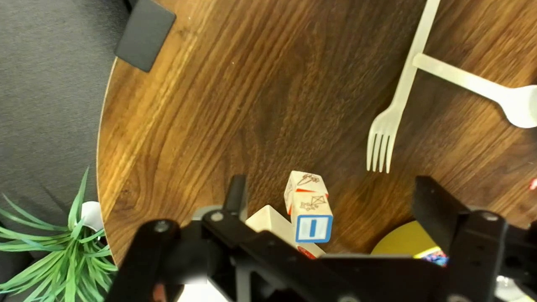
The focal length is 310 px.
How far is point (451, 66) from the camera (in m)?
0.243
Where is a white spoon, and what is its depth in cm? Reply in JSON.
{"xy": [470, 82], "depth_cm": 25.0}
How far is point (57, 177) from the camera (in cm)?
97.8
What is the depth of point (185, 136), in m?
0.266
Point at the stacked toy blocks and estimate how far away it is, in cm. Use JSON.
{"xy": [312, 214], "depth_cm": 24.1}
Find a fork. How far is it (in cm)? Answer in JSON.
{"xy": [389, 121], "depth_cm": 27.0}
